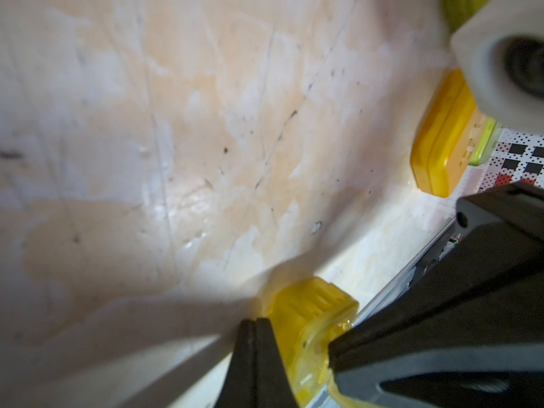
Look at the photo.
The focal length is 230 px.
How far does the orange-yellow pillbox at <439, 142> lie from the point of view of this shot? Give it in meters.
0.156 meters
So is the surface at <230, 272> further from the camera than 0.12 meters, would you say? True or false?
False
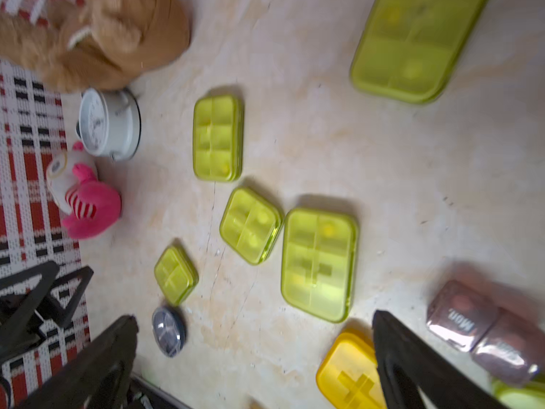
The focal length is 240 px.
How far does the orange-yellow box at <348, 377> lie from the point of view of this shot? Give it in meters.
0.235 meters
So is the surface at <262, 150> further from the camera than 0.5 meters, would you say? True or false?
False
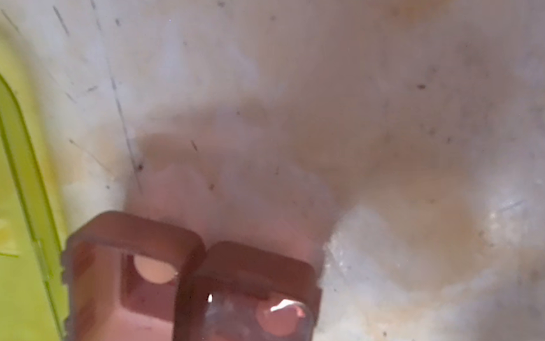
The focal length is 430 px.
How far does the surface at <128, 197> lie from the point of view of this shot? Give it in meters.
0.113 meters
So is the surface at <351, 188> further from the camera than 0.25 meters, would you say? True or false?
False
